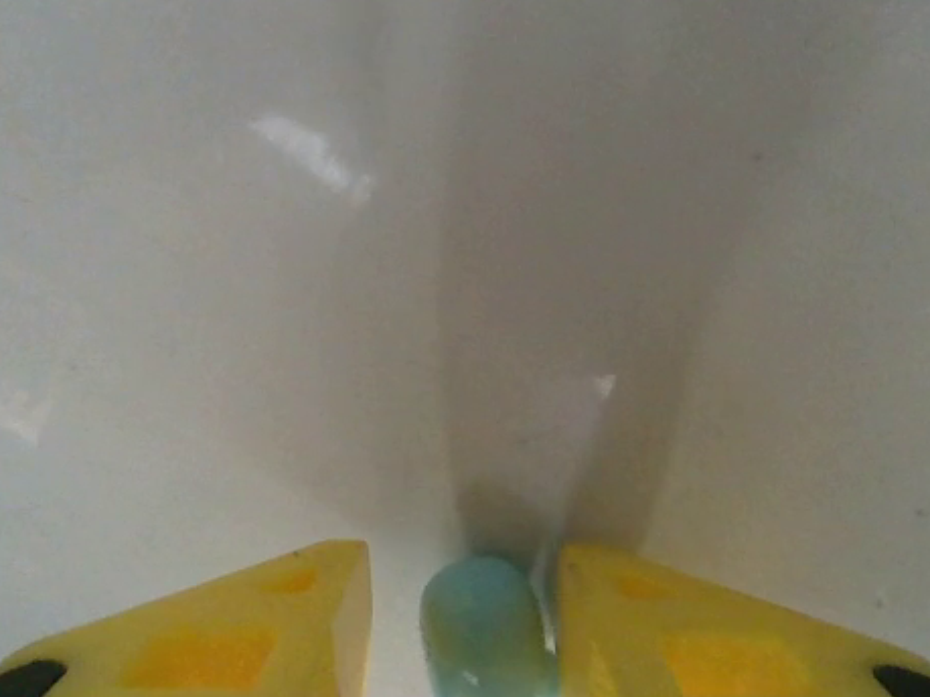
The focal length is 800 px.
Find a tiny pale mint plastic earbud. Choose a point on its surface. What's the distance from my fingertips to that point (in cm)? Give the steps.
Where the fingertips would meet: pixel (463, 578), depth ≈ 9.4 cm
Tiny pale mint plastic earbud: pixel (489, 659), depth ≈ 8.6 cm
Forward = object depth - fingertip depth = 8.6 - 9.4 = -0.8 cm
Right of the fingertips ≈ 0.3 cm
Down from the fingertips ≈ 0.6 cm
Distance = sqrt(forward^2 + right^2 + down^2) = sqrt((-0.8)^2 + 0.3^2 + 0.6^2) = 1.0 cm
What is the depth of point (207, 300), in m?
0.088
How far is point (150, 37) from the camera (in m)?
0.074
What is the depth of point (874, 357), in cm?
7.3
